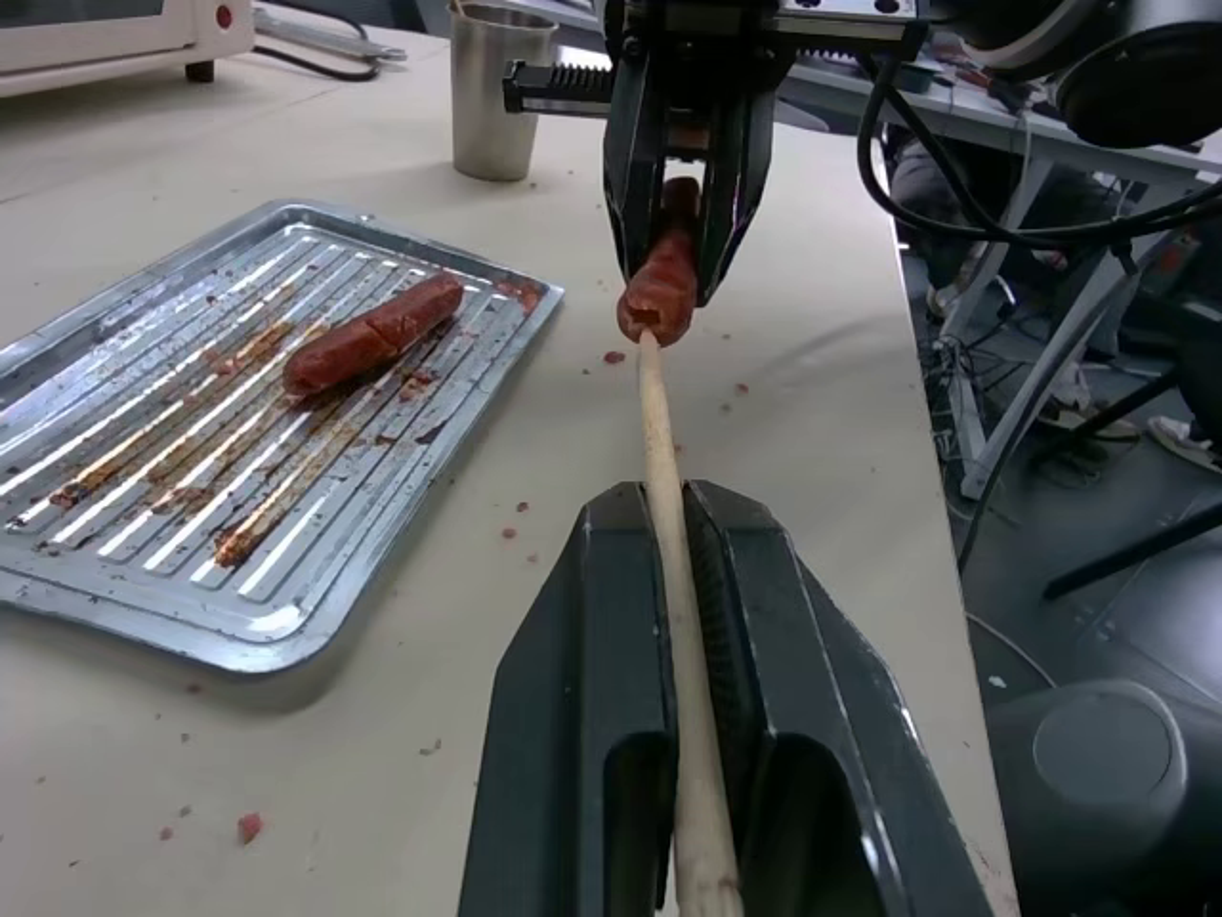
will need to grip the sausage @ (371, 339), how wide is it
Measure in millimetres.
19 mm
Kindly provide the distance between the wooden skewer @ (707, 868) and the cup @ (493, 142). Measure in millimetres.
464 mm
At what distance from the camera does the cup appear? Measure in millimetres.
458 mm
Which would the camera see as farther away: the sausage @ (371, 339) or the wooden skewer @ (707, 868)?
the sausage
